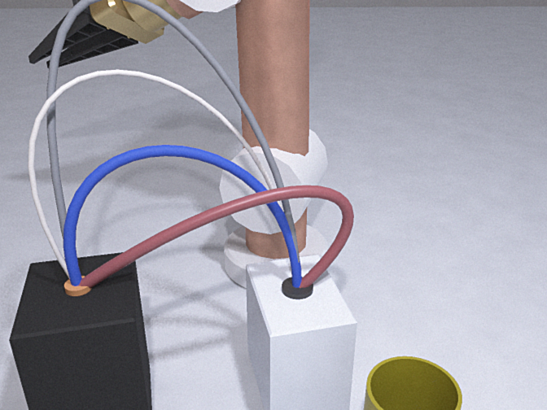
How far into the scene is the surface at 537,47, counting from the camera, in millimetres? Answer in a sentence.
=> Measured from the camera, the surface at 537,47 is 2003 millimetres away.
What depth does the camera see the surface at 305,106 at, in millimetres? Answer in a sentence.
=> The surface at 305,106 sits 612 millimetres from the camera.
What is the depth value of the surface at 124,380, in millimetres? Answer in a sentence.
=> The surface at 124,380 sits 434 millimetres from the camera.
For this image, determine the depth of the surface at 466,272. (Unit: millimetres) Answer in a sentence.
=> Relative to the camera, the surface at 466,272 sits at a depth of 712 millimetres.
If I'm looking through this camera, how far away is the surface at 242,67, in millimetres? Answer in a sentence.
=> Relative to the camera, the surface at 242,67 sits at a depth of 592 millimetres.
Is the surface at 278,175 nearer than 800 millimetres to the camera or not? Answer yes or no.
=> yes
Please tell me the depth of the surface at 252,124 as seen from the camera. (Unit: millimetres) Answer in a sentence.
=> The z-distance from the camera to the surface at 252,124 is 449 millimetres.
